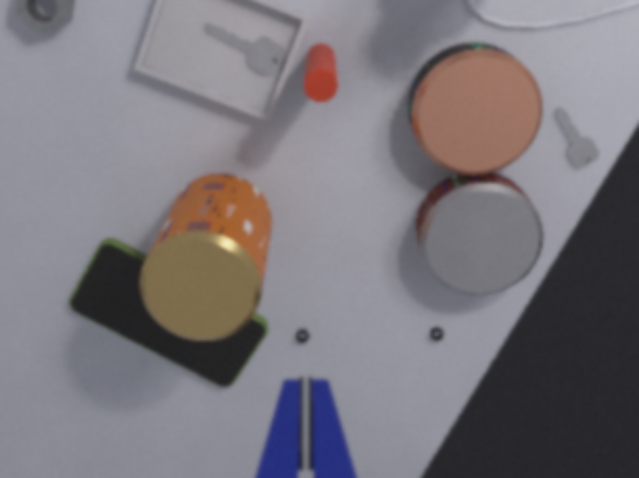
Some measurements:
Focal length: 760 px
- how far away is the can @ (209, 259) from the camera in this shot
Roughly is fine. Spell it out.
- Forty-five centimetres
- depth check: the spot at (399, 462) beyond the tray @ (211, 57)? (yes/no)
- Yes
- So which is further, the cylinder @ (320, 74) or the key @ (255, 49)?
- The key
- Quick one: depth of the spot at (335, 174)? Roughly is fine. Spell it out.
- Fifty-five centimetres
- Along the viewing direction, how far away is the spot at (287, 11)? Roughly is fine. Spell it out.
- Forty-nine centimetres
- Estimate depth: the spot at (214, 351). Roughly is fine. Spell it out.
- Sixty centimetres
- Determine the distance from the cylinder @ (320, 74) to the key @ (255, 49). Roughly is fine. Spell it out.
- Nine centimetres
- Please report the distance between the lens and the spot at (612, 76). Roughly is fine. Spell it out.
- Fifty-two centimetres
